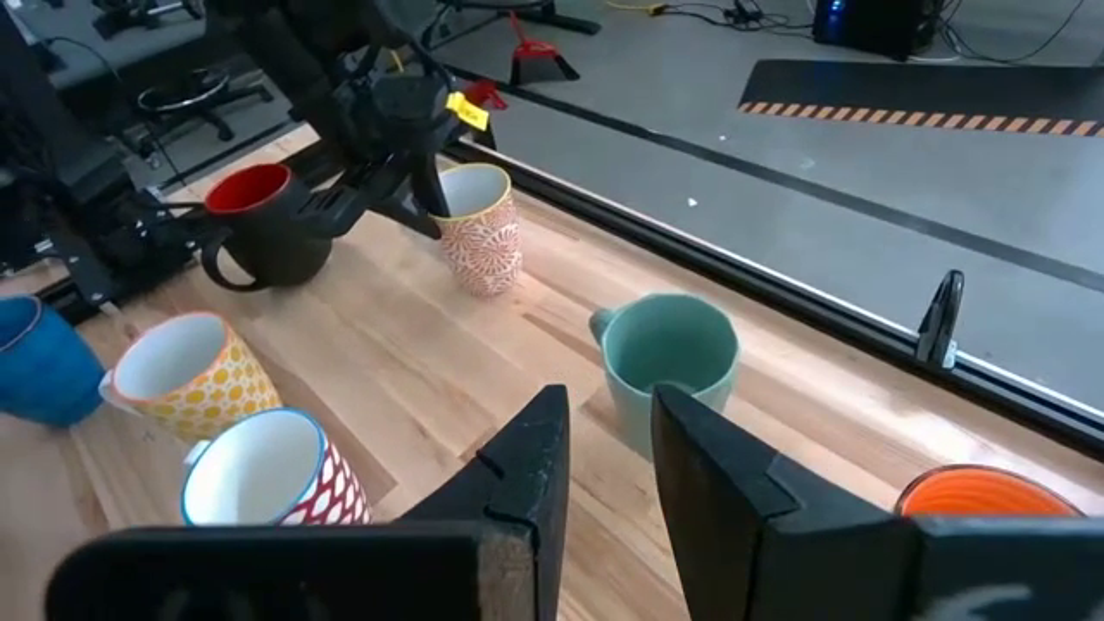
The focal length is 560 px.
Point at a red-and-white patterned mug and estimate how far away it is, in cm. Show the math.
Position in the image: (480, 240)
Opposite edges: (465, 164), (493, 294)
Size in the image = sqrt((493 - 465)^2 + (294 - 164)^2) = 133 px
Real size: about 12.4 cm
Distance = focal length * real size / size in the image = 560 * 12.4 / 133 = 52.2 cm
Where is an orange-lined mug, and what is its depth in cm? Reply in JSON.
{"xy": [956, 490], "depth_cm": 27.6}
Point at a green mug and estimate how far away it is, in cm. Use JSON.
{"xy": [668, 342], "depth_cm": 41.5}
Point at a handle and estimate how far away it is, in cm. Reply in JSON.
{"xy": [209, 257], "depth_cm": 53.3}
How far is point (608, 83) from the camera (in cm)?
268.3
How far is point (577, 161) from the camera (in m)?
2.257
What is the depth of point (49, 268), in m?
0.702
